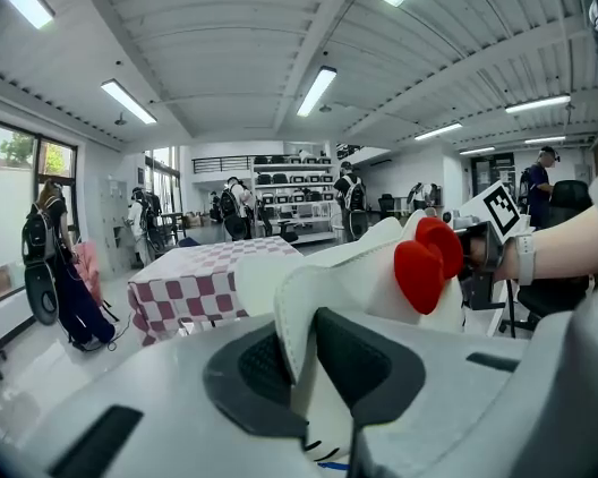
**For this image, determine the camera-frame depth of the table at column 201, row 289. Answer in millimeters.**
approx. 665mm

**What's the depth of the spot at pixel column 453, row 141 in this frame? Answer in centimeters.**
approx. 394.8cm

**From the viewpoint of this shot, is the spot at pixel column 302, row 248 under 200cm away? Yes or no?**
no

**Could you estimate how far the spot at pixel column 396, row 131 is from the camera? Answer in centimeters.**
approx. 390.0cm

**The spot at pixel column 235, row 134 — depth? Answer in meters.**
approx. 3.557m

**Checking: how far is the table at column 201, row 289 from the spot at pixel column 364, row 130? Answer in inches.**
approx. 200.8in

